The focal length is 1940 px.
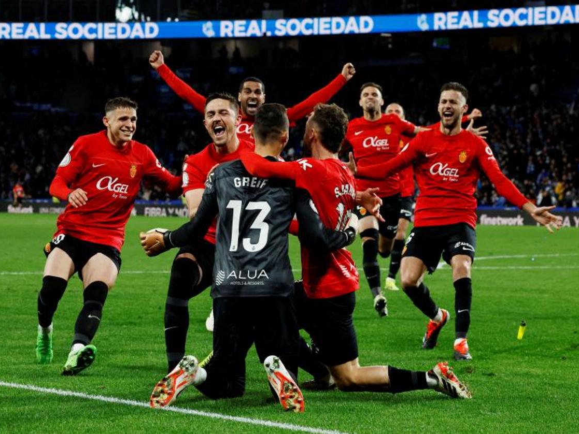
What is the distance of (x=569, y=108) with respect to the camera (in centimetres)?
7740

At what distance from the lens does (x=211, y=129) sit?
48.7 ft

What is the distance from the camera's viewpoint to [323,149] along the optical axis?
12.6 metres

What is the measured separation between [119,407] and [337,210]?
1880 mm

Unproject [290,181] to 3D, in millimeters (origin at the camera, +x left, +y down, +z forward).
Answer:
(-6, -223, 12133)

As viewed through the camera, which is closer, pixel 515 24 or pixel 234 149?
pixel 234 149

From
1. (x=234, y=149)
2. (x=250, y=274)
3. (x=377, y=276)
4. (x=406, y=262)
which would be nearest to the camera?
(x=250, y=274)

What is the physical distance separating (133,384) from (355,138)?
1385 cm

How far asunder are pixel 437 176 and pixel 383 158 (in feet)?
29.2

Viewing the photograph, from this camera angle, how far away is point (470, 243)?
1783 centimetres

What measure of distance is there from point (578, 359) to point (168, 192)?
380 cm

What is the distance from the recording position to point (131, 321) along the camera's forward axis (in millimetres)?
21106

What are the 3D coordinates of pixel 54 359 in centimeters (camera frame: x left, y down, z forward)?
(194, 118, 1600)

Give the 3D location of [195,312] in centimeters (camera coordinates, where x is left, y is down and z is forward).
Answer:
(113, 114, 2328)

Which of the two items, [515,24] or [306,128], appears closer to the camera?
[306,128]

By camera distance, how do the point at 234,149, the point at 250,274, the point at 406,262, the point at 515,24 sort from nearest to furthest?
the point at 250,274 < the point at 234,149 < the point at 406,262 < the point at 515,24

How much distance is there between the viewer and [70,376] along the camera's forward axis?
14.3 meters

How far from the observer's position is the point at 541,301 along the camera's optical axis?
2568 cm

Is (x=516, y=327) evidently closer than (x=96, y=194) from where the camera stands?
No

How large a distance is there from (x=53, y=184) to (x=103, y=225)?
74 centimetres

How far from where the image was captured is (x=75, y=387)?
13.4 m

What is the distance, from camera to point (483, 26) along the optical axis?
7652 centimetres

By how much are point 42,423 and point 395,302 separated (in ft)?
48.7
